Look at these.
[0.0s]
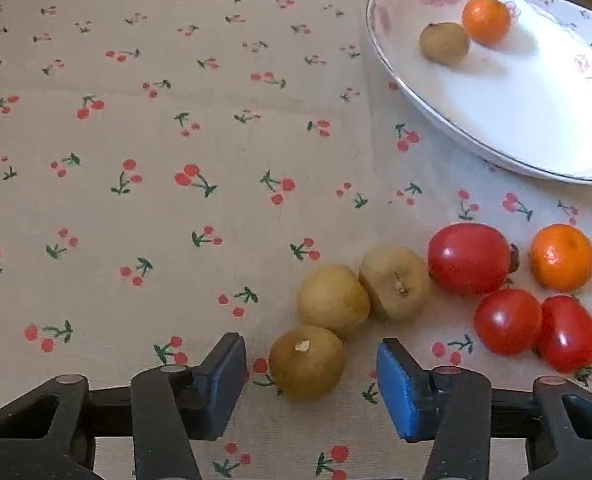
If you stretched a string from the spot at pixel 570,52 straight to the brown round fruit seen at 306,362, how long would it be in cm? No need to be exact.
Approximately 29 cm.
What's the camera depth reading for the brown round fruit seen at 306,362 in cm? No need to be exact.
The camera is 16 cm from the brown round fruit seen at 306,362.
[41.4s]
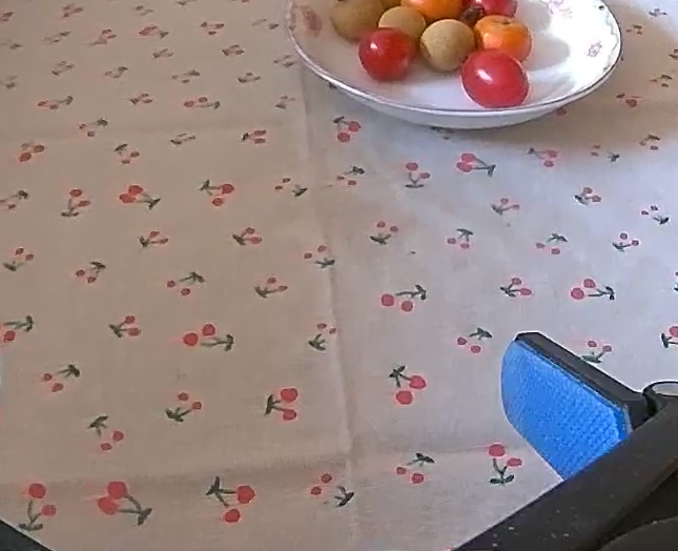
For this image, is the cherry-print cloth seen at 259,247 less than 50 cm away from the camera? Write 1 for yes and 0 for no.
1
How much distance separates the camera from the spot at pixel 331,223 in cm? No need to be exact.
The camera is 35 cm from the spot at pixel 331,223.
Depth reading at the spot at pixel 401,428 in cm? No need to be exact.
I'd say 28 cm.
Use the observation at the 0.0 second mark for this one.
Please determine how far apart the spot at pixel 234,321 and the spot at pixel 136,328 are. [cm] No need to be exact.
Approximately 4 cm.
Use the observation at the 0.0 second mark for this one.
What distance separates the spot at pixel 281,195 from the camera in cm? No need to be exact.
21 cm.
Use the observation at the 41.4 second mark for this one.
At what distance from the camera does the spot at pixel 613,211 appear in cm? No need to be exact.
Close to 36 cm.
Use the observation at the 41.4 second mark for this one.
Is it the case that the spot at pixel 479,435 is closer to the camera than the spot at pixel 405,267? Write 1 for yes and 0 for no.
1
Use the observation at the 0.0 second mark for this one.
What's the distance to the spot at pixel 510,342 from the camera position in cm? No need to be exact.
Its depth is about 18 cm.
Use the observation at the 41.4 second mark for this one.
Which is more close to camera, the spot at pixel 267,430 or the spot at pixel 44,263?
The spot at pixel 267,430 is in front.
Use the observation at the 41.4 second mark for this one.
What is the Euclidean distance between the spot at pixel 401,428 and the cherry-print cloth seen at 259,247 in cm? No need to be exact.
My estimate is 11 cm.
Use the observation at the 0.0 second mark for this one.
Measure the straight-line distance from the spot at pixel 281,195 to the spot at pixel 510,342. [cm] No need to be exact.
Around 12 cm, point to point.
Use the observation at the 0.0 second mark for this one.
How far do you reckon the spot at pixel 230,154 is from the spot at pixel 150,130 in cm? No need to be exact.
About 4 cm, straight-line.
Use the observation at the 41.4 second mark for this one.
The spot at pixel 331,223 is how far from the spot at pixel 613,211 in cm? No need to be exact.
It's about 13 cm.
